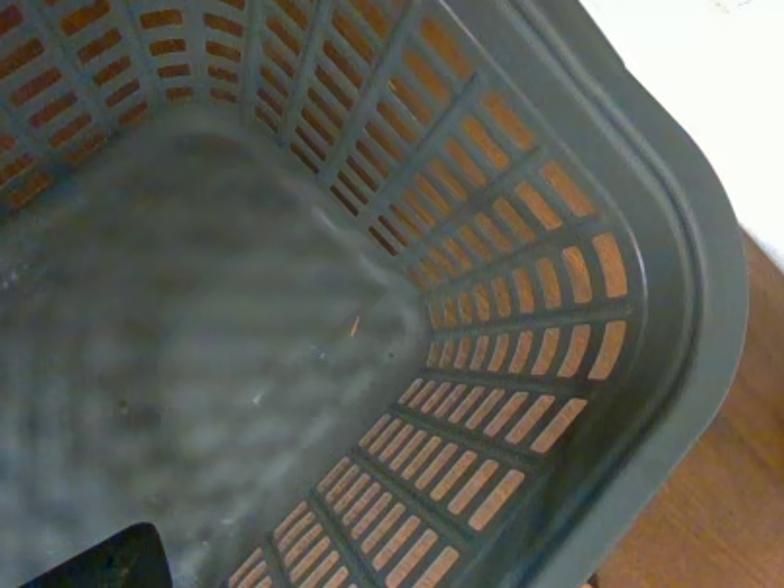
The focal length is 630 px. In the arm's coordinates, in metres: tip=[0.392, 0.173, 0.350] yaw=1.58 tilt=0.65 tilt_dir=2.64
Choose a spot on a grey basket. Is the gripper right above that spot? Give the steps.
Grey basket: at (332, 328)
Spot straight below the gripper: (300, 431)
Error right in the picture ≈ 0.019 m
Error up in the picture ≈ 0.068 m
Picture right, in the arm's axes = (cos(yaw), sin(yaw)) = (cos(1.58), sin(1.58)) = (-0.009, 1.000)
Picture up, in the arm's axes = (-sin(yaw), cos(yaw)) = (-1.000, -0.009)
Move = error right · picture right + error up · picture up = 0.019 · (-0.009, 1.000) + 0.068 · (-1.000, -0.009) = (-0.068, 0.018) m
Target = tip + move = (0.392, 0.173) + (-0.068, 0.018) = (0.324, 0.191) m
Distance to move = √((-0.068)² + 0.018²) = 0.070 m
Lined up (within 0.02 m)? 0.070 ≥ 0.02, so no
